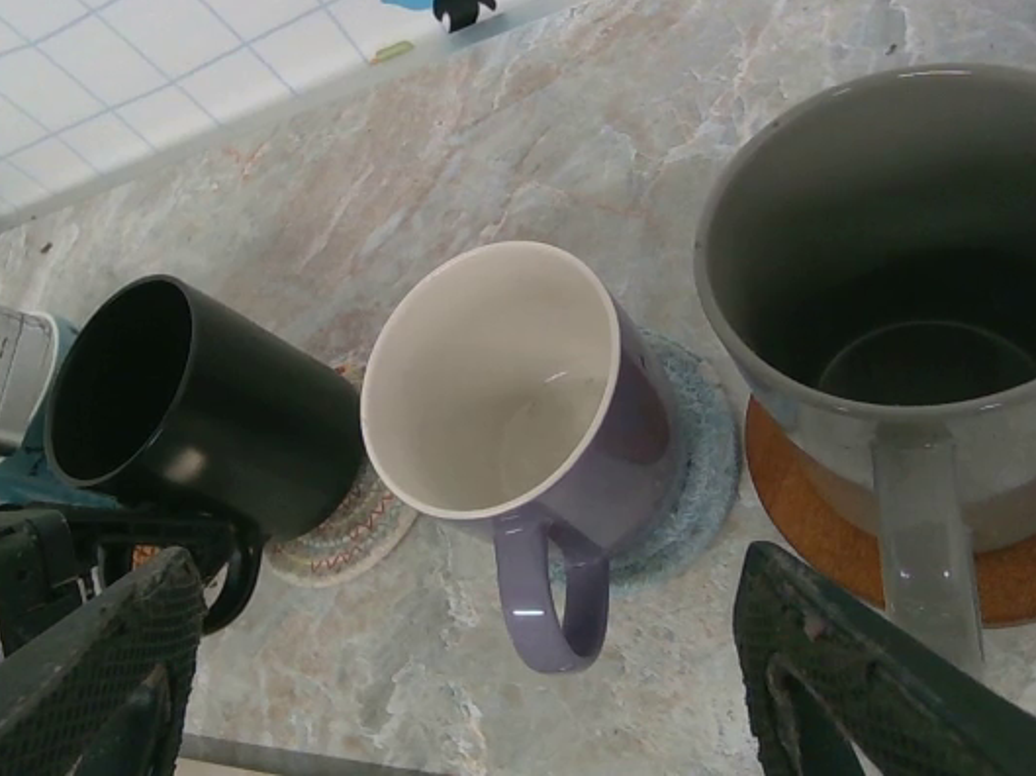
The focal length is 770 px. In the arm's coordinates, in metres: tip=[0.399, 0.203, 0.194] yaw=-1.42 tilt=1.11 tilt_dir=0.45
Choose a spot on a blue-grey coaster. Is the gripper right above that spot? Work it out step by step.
Blue-grey coaster: pixel (704, 459)
Spot straight below the gripper: (780, 712)
Offset right in the picture ≈ -0.007 m
Offset up in the picture ≈ 0.078 m
Picture right, in the arm's axes = (cos(yaw), sin(yaw)) = (cos(-1.42), sin(-1.42)) = (0.150, -0.989)
Picture up, in the arm's axes = (-sin(yaw), cos(yaw)) = (0.989, 0.150)
Move = offset right × picture right + offset up × picture up = -0.007 × (0.150, -0.989) + 0.078 × (0.989, 0.150) = (0.076, 0.019) m
New position = tip + move = (0.399, 0.203) + (0.076, 0.019) = (0.475, 0.222) m
Length of the move = √(0.076² + 0.019²) = 0.078 m
Lined up (within 0.02 m)? 0.078 ≥ 0.02, so no
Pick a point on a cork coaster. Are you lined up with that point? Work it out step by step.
Cork coaster: pixel (798, 512)
Spot straight below the gripper: (780, 712)
Offset right in the picture ≈ 0.018 m
Offset up in the picture ≈ 0.054 m
Picture right, in the arm's axes = (cos(yaw), sin(yaw)) = (cos(-1.42), sin(-1.42)) = (0.150, -0.989)
Picture up, in the arm's axes = (-sin(yaw), cos(yaw)) = (0.989, 0.150)
Move = offset right × picture right + offset up × picture up = 0.018 × (0.150, -0.989) + 0.054 × (0.989, 0.150) = (0.056, -0.010) m
New position = tip + move = (0.399, 0.203) + (0.056, -0.010) = (0.455, 0.193) m
Length of the move = √(0.056² + (-0.010)²) = 0.057 m
Lined up (within 0.02 m)? 0.057 ≥ 0.02, so no
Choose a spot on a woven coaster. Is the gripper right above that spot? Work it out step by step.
Woven coaster: pixel (331, 526)
Spot straight below the gripper: (780, 712)
Offset right in the picture ≈ -0.170 m
Offset up in the picture ≈ 0.078 m
Picture right, in the arm's axes = (cos(yaw), sin(yaw)) = (cos(-1.42), sin(-1.42)) = (0.150, -0.989)
Picture up, in the arm's axes = (-sin(yaw), cos(yaw)) = (0.989, 0.150)
Move = offset right × picture right + offset up × picture up = -0.170 × (0.150, -0.989) + 0.078 × (0.989, 0.150) = (0.052, 0.180) m
New position = tip + move = (0.399, 0.203) + (0.052, 0.180) = (0.451, 0.383) m
Length of the move = √(0.052² + 0.180²) = 0.187 m
Lined up (within 0.02 m)? 0.187 ≥ 0.02, so no
